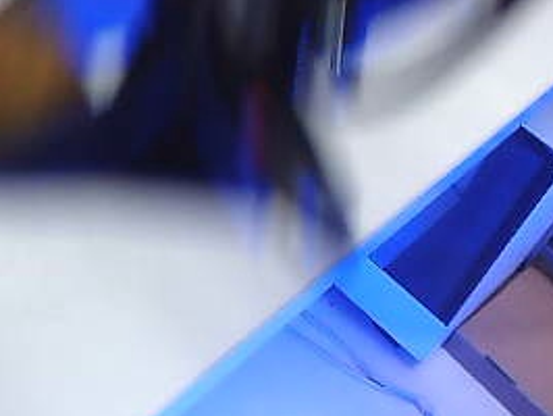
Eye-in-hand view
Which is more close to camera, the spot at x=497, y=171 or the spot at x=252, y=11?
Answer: It looks like the spot at x=252, y=11 is nearer.
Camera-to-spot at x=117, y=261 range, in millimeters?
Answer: That's 413 mm.
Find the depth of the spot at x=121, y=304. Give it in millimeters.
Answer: Somewhere near 401 mm.
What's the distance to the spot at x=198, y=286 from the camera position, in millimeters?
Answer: The camera is 413 mm from the spot at x=198, y=286.
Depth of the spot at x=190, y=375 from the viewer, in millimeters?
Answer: The camera is 389 mm from the spot at x=190, y=375.
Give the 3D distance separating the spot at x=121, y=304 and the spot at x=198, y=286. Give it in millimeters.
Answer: About 35 mm.
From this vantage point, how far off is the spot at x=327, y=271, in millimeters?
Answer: That's 434 mm.
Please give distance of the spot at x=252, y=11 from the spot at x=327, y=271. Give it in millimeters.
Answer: Estimated: 223 mm.
